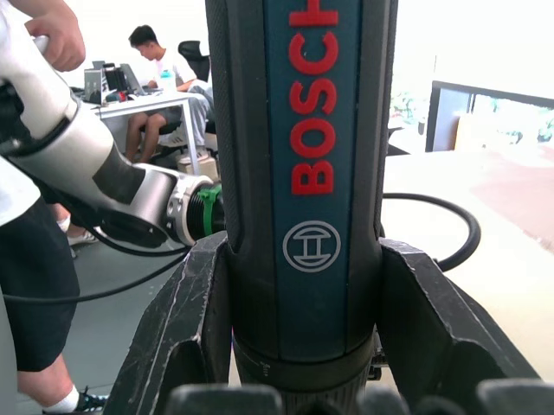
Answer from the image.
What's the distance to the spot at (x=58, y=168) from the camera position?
254 mm.
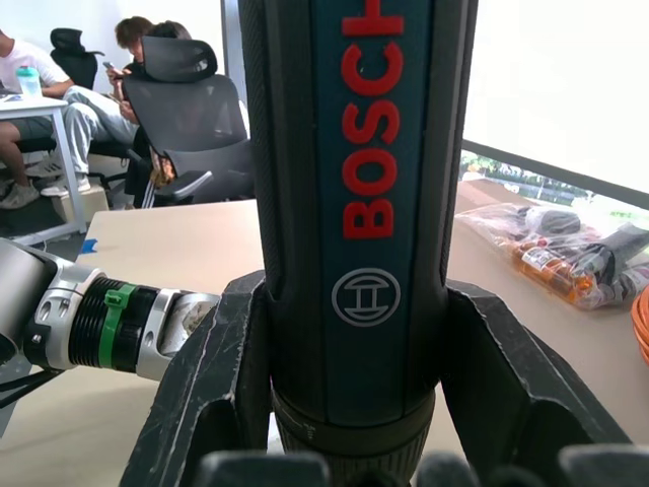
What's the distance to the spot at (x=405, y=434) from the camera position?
81 mm.
